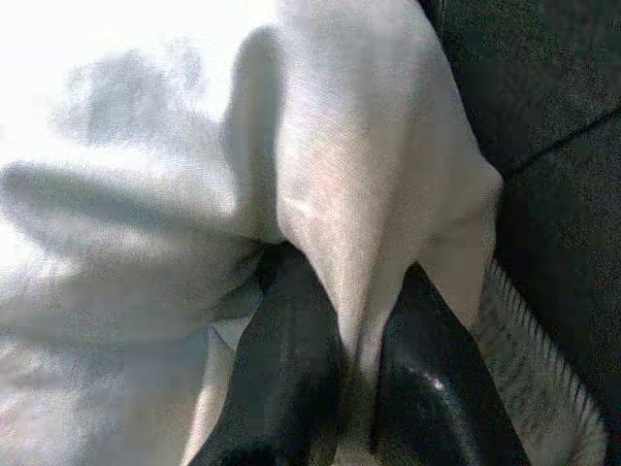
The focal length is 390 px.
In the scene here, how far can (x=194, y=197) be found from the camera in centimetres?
6.9

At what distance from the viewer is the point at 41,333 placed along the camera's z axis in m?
0.079

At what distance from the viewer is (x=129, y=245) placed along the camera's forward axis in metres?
0.072

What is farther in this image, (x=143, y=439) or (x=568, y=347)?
(x=568, y=347)

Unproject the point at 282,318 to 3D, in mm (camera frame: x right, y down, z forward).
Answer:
(-4, 14, 61)

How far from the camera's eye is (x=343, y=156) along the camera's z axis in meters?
0.061

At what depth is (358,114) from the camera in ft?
0.201

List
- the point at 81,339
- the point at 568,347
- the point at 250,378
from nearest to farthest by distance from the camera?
the point at 250,378 < the point at 81,339 < the point at 568,347

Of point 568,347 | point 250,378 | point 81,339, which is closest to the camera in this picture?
point 250,378

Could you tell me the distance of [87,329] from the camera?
0.081 metres

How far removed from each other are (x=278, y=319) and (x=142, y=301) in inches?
1.36

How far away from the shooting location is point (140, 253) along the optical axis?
73mm

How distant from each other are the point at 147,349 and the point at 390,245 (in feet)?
0.200

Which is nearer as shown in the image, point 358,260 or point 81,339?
point 358,260

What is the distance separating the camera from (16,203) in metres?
0.071

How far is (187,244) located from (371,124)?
0.132 ft

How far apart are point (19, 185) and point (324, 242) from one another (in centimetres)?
5.6

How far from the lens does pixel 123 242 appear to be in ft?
0.237

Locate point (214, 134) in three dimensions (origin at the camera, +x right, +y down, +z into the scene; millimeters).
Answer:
(-16, -16, 68)

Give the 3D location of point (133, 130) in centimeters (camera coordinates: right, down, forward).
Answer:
(-3.2, -1.8, 7.1)

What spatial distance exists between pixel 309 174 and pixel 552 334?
23.2cm

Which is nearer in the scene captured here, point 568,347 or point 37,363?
point 37,363
